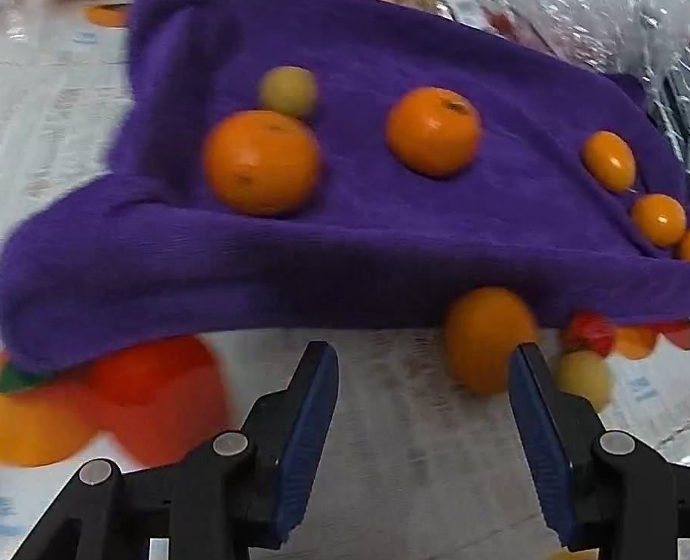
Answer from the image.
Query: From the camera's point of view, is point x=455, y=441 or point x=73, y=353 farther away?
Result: point x=455, y=441
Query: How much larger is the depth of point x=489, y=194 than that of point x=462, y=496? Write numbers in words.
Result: nine centimetres
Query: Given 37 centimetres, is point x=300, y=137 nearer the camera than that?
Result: yep
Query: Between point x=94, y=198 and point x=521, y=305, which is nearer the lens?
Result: point x=94, y=198
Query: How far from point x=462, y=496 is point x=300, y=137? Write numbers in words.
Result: thirteen centimetres
